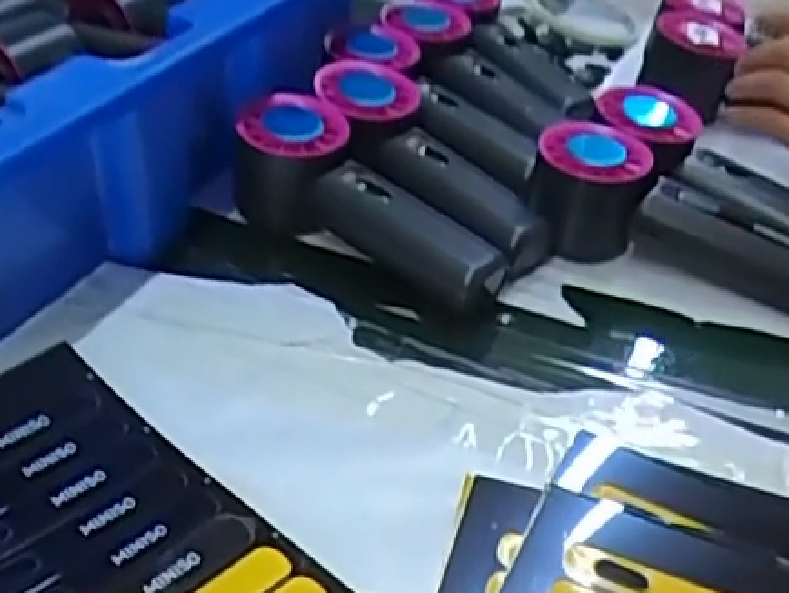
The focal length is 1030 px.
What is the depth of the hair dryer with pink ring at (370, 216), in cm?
50.9
